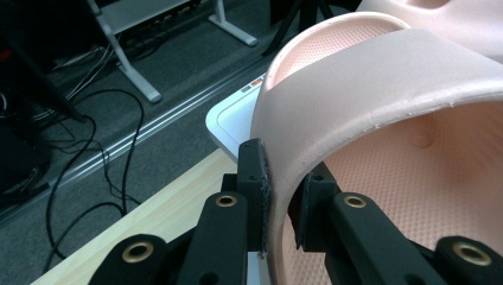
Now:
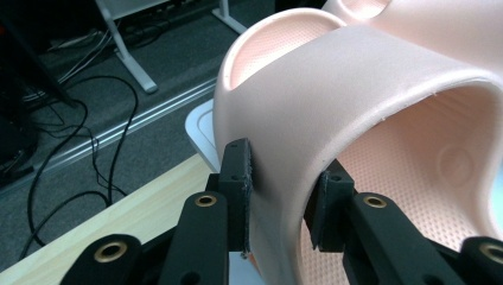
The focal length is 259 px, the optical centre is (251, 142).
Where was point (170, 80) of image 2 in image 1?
[173, 88]
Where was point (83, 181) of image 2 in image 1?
[97, 193]
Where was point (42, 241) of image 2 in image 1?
[62, 254]
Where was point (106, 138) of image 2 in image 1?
[116, 150]
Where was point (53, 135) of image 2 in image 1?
[65, 151]
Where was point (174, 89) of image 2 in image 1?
[178, 97]
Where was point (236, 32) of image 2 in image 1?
[234, 36]
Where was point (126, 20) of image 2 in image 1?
[125, 34]
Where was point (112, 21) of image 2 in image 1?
[112, 36]
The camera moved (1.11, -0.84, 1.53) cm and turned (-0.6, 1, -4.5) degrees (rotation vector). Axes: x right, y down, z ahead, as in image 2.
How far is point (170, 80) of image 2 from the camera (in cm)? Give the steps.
Match in image 1: (173, 88)
Lens distortion: small
Without the rotation = (173, 88) rotated by (0.6, -1, 4.5) degrees = (172, 79)
Parallax in x = 172 − 170 = 2 px, too small to triangulate
Depth by eye ≈ 150.0 cm
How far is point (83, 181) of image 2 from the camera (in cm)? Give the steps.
Match in image 1: (97, 193)
Lens distortion: small
Without the rotation = (97, 193) rotated by (0.6, -1, 4.5) degrees = (88, 178)
Parallax in x = 88 − 83 = 5 px, too small to triangulate
Depth by eye ≈ 113.4 cm
